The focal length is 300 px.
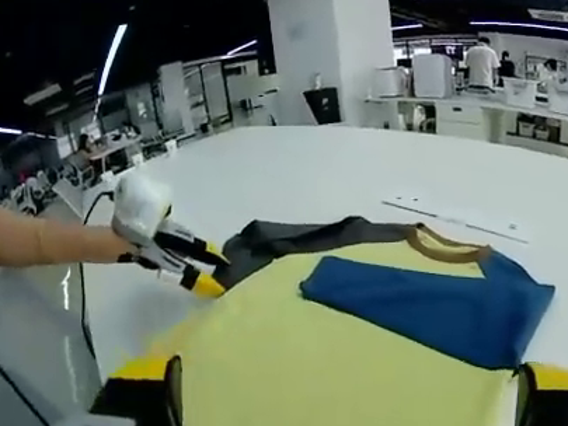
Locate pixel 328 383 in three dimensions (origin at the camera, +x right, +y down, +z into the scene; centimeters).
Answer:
(3.6, 16.1, 24.4)

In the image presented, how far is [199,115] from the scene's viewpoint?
5.951 m

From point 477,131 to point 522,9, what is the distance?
471.5 cm

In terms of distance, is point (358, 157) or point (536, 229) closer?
point (536, 229)

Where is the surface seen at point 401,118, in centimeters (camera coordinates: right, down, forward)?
(123.5, -104.6, 289.9)

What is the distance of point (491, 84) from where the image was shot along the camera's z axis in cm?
317.0

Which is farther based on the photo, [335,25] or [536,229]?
[335,25]

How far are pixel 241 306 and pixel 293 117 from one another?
3221 mm

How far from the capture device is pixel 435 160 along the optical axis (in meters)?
0.740

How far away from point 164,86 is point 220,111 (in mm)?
1425

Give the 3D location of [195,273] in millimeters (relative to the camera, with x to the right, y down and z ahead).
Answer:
(-122, 80, 383)

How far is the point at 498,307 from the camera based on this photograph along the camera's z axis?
0.824 feet

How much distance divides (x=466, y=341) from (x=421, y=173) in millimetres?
523

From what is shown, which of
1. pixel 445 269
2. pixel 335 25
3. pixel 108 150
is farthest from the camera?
pixel 108 150

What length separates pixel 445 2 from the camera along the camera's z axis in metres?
4.038

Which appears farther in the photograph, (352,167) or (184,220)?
(352,167)

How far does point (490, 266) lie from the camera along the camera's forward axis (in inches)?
12.41

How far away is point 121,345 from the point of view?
34.2 centimetres

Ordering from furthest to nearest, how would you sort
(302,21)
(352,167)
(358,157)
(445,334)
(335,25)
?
1. (302,21)
2. (335,25)
3. (358,157)
4. (352,167)
5. (445,334)

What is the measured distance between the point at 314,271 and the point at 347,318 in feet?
0.328

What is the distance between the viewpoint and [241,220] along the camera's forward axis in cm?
62.2

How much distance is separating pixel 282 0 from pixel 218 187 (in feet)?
9.892

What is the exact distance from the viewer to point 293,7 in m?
2.701
